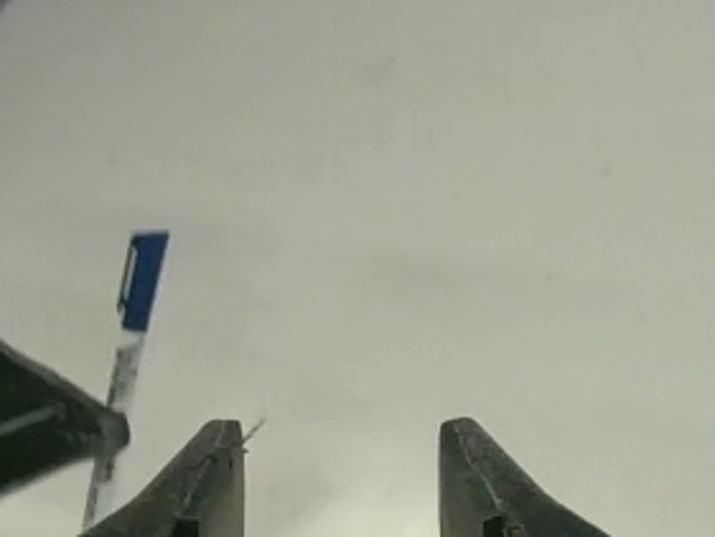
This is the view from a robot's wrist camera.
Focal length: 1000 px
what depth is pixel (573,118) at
About 542 millimetres
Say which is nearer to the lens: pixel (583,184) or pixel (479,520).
Pixel (479,520)
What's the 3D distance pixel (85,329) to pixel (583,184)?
About 275 millimetres
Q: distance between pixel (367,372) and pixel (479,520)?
About 368 millimetres
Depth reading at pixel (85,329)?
About 542 millimetres
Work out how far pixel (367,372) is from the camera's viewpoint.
About 468 millimetres
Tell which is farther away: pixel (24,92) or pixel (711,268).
Pixel (24,92)
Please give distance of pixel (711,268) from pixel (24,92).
About 500 millimetres
